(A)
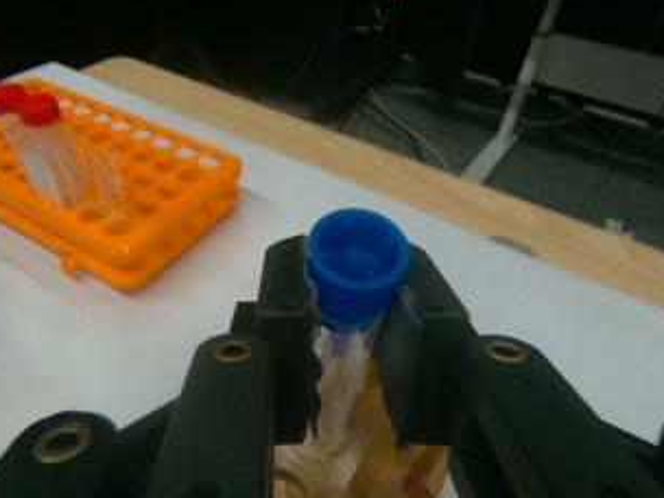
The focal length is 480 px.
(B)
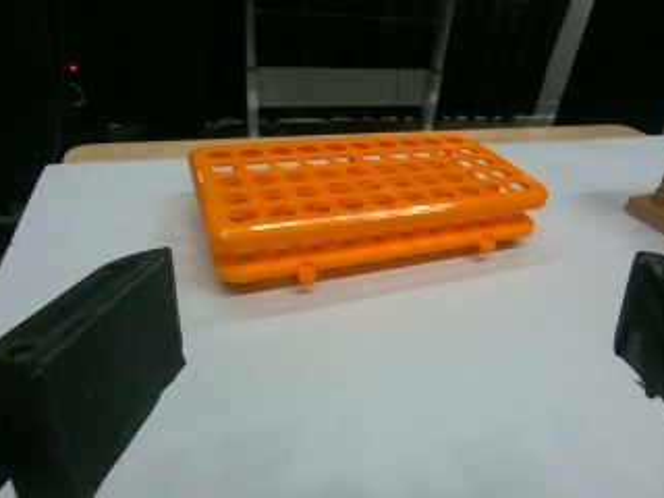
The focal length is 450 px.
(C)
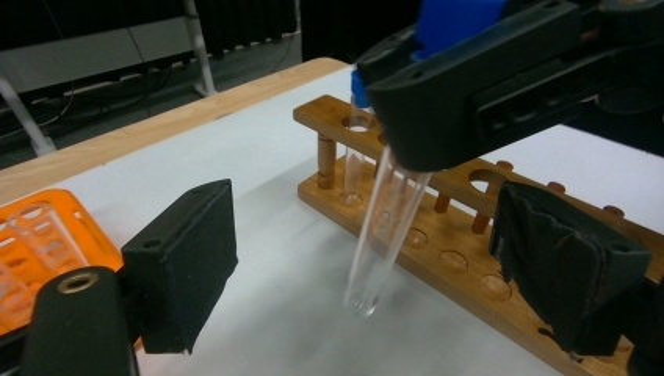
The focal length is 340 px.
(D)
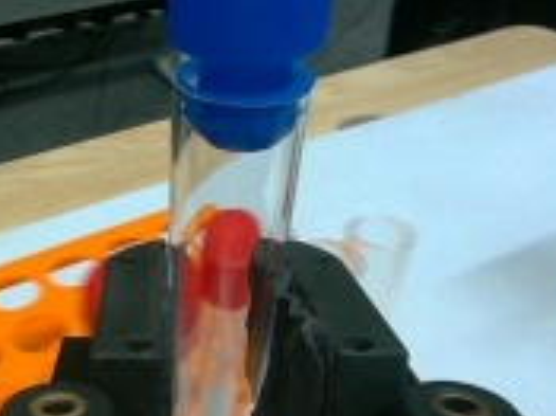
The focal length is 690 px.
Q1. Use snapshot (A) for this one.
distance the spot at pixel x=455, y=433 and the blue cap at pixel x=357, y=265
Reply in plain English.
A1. The distance is about 3.6 cm.

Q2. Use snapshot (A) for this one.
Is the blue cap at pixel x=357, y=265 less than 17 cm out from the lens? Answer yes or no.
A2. yes

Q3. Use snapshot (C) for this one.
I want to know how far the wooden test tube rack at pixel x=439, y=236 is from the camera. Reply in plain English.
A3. It's roughly 24.6 cm from the lens.

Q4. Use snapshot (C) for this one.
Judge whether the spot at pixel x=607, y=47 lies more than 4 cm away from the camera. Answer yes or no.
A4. yes

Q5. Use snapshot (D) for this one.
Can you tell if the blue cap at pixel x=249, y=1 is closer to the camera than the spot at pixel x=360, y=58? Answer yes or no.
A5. yes

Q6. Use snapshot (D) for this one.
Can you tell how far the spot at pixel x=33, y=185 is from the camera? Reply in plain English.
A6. Looks like 39.4 cm.

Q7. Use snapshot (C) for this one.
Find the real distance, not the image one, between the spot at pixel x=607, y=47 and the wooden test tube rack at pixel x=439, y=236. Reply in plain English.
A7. Somewhere around 19.5 cm.

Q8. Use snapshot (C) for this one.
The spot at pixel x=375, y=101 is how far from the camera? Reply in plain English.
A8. About 7.2 cm from the camera.

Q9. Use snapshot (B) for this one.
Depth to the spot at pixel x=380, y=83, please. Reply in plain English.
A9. 185.0 cm from the camera.

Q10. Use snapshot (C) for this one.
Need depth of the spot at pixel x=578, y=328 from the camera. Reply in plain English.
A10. About 6.6 cm from the camera.

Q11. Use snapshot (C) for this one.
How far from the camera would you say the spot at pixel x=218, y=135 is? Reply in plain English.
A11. About 37.0 cm.

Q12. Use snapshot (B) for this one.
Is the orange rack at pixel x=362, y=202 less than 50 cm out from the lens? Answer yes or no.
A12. yes

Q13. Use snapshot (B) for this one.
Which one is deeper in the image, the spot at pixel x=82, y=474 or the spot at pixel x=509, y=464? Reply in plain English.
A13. The spot at pixel x=509, y=464 is deeper.

